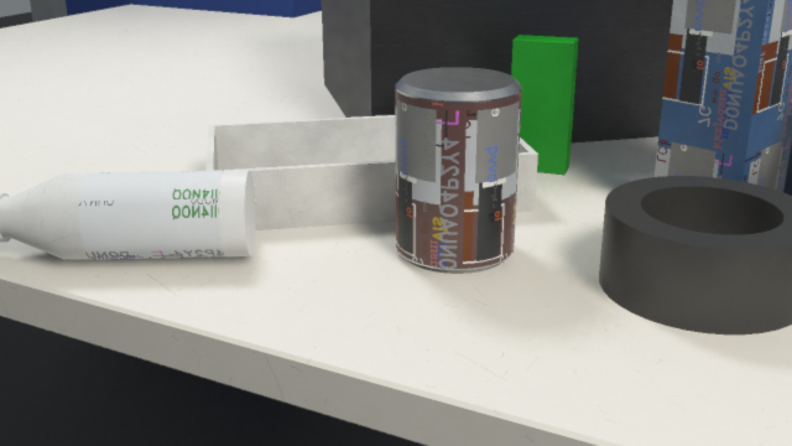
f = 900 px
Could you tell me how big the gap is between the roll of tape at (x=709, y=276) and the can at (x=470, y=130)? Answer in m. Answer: 0.054
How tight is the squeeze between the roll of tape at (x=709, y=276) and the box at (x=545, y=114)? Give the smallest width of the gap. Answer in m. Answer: 0.147
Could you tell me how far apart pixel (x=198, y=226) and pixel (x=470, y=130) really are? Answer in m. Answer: 0.169
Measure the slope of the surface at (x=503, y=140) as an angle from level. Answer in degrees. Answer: 90
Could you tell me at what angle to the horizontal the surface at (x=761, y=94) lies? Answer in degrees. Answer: 90
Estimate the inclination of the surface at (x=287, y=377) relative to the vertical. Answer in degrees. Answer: 0
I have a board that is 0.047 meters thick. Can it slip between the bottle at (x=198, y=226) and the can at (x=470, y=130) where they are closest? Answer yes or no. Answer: yes
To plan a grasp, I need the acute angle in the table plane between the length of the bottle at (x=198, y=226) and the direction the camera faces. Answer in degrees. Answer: 88
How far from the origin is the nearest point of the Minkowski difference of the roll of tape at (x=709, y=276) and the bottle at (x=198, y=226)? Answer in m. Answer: 0.208
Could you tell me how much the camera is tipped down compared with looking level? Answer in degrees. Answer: 22
